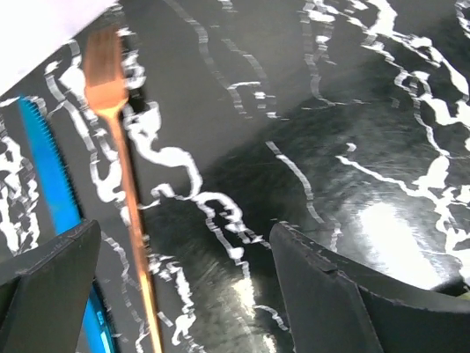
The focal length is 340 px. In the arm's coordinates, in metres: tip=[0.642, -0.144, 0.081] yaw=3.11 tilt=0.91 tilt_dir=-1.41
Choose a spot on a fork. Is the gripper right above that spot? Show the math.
Fork: at (105, 85)
Going straight down, the gripper lands at: (210, 224)
Offset right in the picture: about -0.062 m
Offset up in the picture: about 0.082 m
Picture right, in the arm's axes = (cos(yaw), sin(yaw)) = (cos(3.11), sin(3.11)) = (-1.000, 0.032)
Picture up, in the arm's axes = (-sin(yaw), cos(yaw)) = (-0.032, -1.000)
Move = offset right * picture right + offset up * picture up = -0.062 * (-1.000, 0.032) + 0.082 * (-0.032, -1.000) = (0.059, -0.084) m
New position = tip + move = (0.642, -0.144) + (0.059, -0.084) = (0.701, -0.228) m
Distance to move = sqrt(0.059^2 + (-0.084)^2) = 0.103 m
Lined up (within 0.02 m)? 0.103 >= 0.02, so no
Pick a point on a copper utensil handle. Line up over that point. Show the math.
Copper utensil handle: at (128, 184)
Going straight down, the gripper lands at: (210, 224)
Offset right in the picture: about -0.052 m
Offset up in the picture: about 0.023 m
Picture right, in the arm's axes = (cos(yaw), sin(yaw)) = (cos(3.11), sin(3.11)) = (-1.000, 0.032)
Picture up, in the arm's axes = (-sin(yaw), cos(yaw)) = (-0.032, -1.000)
Move = offset right * picture right + offset up * picture up = -0.052 * (-1.000, 0.032) + 0.023 * (-0.032, -1.000) = (0.051, -0.025) m
New position = tip + move = (0.642, -0.144) + (0.051, -0.025) = (0.693, -0.169) m
Distance to move = sqrt(0.051^2 + (-0.025)^2) = 0.057 m
Lined up before the move (within 0.02 m)? 0.057 >= 0.02, so no
